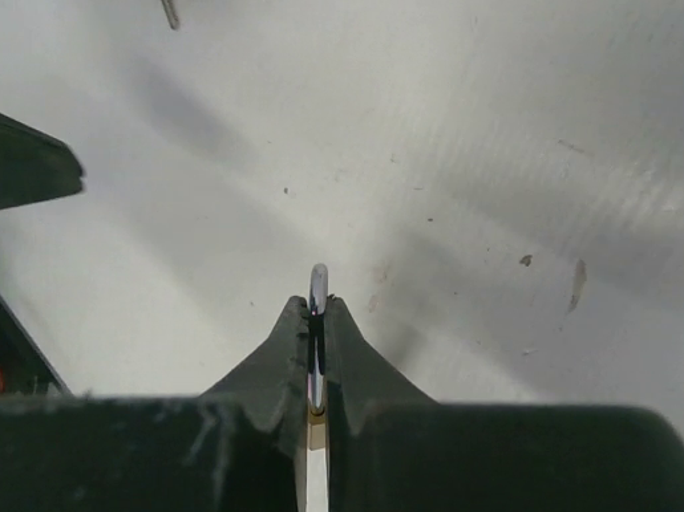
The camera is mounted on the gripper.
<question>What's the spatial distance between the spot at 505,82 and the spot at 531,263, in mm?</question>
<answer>Approximately 57 millimetres.</answer>
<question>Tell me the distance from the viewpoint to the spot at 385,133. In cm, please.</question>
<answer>Maybe 18.8 centimetres.</answer>
